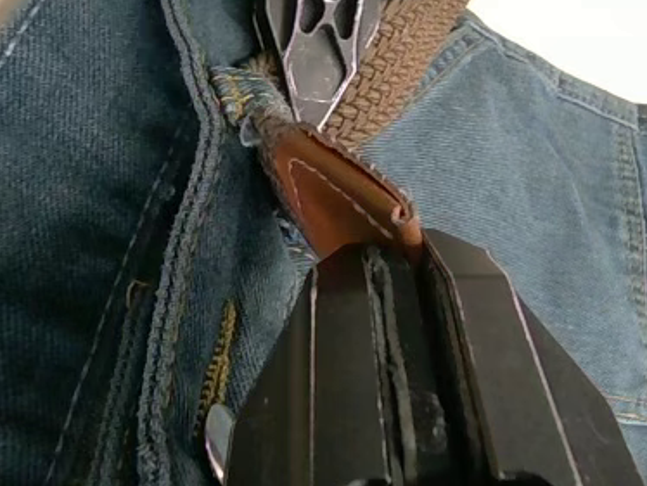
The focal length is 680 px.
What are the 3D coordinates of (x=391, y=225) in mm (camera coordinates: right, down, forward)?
(9, -2, 84)

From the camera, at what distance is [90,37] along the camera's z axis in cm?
13.3

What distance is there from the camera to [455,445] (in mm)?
62

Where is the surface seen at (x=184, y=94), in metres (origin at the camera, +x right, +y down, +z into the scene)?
(-0.029, -0.031, 0.143)

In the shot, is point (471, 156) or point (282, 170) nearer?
point (282, 170)

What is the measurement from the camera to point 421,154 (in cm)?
21.7

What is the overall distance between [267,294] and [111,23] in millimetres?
63

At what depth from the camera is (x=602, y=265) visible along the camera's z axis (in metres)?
0.286

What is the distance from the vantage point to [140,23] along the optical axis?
141 millimetres

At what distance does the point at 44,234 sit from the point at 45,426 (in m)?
0.031

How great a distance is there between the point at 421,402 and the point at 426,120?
0.557ft

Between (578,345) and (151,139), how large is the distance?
0.188 m

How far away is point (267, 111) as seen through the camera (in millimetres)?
122

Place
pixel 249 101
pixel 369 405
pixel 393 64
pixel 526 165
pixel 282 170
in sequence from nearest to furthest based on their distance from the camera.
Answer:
pixel 369 405 < pixel 282 170 < pixel 249 101 < pixel 393 64 < pixel 526 165

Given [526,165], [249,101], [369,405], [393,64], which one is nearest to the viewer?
[369,405]

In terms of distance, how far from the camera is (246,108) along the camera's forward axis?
0.126 meters

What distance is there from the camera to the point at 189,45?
0.435ft

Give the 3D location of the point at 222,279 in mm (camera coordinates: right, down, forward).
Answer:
(-18, 6, 123)

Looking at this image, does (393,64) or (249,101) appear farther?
(393,64)

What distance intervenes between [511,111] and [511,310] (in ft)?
0.727

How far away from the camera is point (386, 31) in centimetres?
16.3

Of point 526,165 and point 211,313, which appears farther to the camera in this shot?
point 526,165
